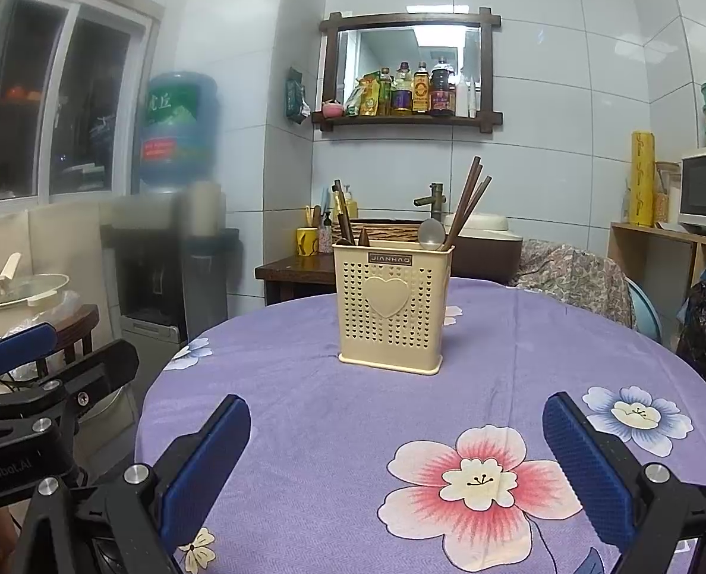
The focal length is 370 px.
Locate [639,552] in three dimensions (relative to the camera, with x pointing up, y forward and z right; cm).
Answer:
(-4.9, 3.7, 5.0)

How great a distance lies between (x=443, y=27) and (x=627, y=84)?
82.8cm

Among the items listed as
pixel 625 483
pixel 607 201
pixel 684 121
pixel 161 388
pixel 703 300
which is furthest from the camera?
pixel 607 201

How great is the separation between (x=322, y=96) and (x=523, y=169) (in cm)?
89.1

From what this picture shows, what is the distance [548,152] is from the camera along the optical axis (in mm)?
1224

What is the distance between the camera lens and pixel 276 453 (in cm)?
29.1

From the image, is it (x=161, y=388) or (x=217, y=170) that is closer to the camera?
(x=161, y=388)

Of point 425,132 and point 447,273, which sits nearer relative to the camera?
point 447,273

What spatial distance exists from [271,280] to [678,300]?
1.40m

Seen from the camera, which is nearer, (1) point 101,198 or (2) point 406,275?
(2) point 406,275

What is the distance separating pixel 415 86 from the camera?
4.102 ft

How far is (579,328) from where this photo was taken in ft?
1.81

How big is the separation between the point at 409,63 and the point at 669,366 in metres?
1.41

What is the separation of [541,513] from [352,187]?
1.42 m

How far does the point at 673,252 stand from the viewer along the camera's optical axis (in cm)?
93.6

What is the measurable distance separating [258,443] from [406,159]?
1312 mm

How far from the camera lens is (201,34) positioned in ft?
3.67

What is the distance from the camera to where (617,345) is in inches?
18.37

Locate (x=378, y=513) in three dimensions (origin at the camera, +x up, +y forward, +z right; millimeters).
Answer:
(-160, 224, 14)

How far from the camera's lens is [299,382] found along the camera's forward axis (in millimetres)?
418

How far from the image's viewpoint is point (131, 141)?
3.624 feet

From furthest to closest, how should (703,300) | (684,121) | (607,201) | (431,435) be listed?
(607,201)
(684,121)
(703,300)
(431,435)

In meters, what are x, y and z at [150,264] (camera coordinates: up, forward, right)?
(0.071, 1.044, -0.655)
